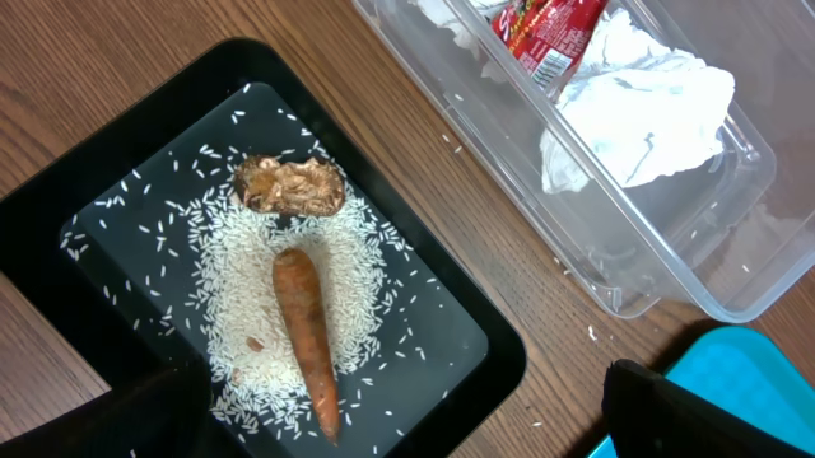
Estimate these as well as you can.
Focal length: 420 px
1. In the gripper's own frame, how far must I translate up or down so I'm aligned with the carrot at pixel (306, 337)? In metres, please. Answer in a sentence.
The TCP, moving up or down in gripper coordinates to center on the carrot at pixel (306, 337), needs to go 0.093 metres down.
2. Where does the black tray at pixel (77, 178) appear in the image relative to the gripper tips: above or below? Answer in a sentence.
In the image, the black tray at pixel (77, 178) is above the gripper tips.
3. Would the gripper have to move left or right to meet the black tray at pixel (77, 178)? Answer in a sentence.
Relative to the end effector, the black tray at pixel (77, 178) falls on the left.
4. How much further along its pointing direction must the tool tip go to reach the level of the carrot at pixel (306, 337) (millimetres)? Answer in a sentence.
Along the gripper's pointing direction, the carrot at pixel (306, 337) lies ahead of the fingertips by 122 millimetres.
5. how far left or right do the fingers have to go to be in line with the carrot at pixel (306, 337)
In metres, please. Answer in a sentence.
In the left-right direction, the carrot at pixel (306, 337) is displaced from the claw by 0.061 metres left.
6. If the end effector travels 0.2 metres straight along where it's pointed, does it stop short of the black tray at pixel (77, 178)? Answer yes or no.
No.
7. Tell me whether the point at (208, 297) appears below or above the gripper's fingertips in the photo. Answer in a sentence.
In the photo, the point at (208, 297) is above the gripper's fingertips.
